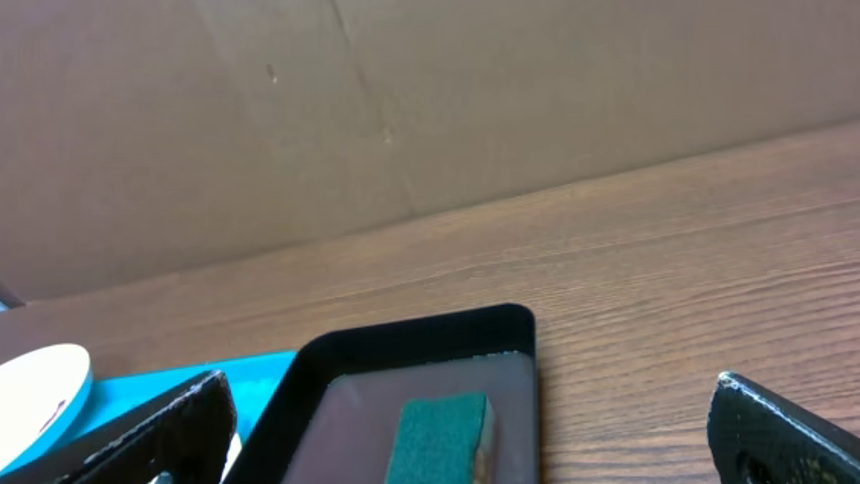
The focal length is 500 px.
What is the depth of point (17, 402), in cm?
48.6
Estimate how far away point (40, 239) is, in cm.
74.2
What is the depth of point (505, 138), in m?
0.603
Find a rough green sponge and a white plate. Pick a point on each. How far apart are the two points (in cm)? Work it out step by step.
Rough green sponge: pixel (439, 463), depth ≈ 26.9 cm
White plate: pixel (35, 388), depth ≈ 48.8 cm
Gap in the image plane ≈ 41.5 cm
Depth gap = 48.8 − 26.9 = 21.9 cm
Straight-line distance = √(gap in the image plane² + depth gap²) = √(41.5² + 21.9²) = 46.9 cm
